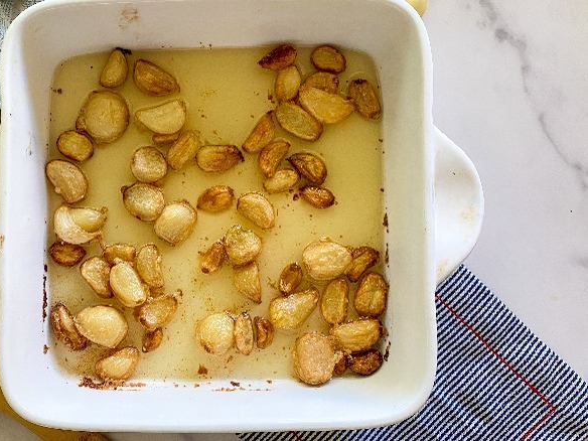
Q1. The baking dish handle located at (455,204) — depth in centimeters?
A1. 59.5 cm

Q2. Checking: how far is the pale garlic clove located at (357,334) from my camera right now in centimeters?
A2. 61.9 cm

Q3. Work out how far point (44,296) is from the camera's viewpoint. (in centimeters)
A3. 63.4 cm

